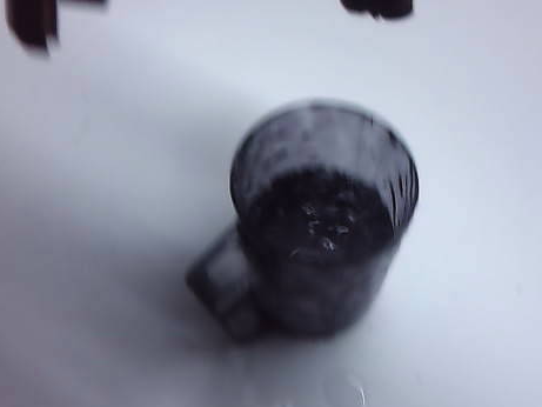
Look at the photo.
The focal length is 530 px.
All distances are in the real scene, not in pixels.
[request] Calculate the distance from pixel (x=522, y=162) to pixel (x=52, y=306).
[reply] Approx. 28.9 centimetres.
[request] From this vantage point, how far off is pixel (x=522, y=162)?
[reply] Approx. 33.0 centimetres.
[request] Let me know the depth of pixel (x=342, y=74).
[reply] Approx. 36.9 centimetres.
[request] Looking at this photo, is pixel (x=263, y=389) farther from the camera than pixel (x=232, y=107)? True or false?
[reply] False.
[request] I want to know how far pixel (x=64, y=37) is from the camera.
[reply] Approx. 39.0 centimetres.
[request] Is pixel (x=299, y=54) more remote from the camera than pixel (x=52, y=306)? True or false?
[reply] True.
[request] Judging from the image, how far is pixel (x=263, y=389) from pixel (x=299, y=54)?
[reply] Approx. 22.9 centimetres.
[request] how far apart pixel (x=64, y=37) and pixel (x=342, y=74)
[reply] Approx. 19.8 centimetres.
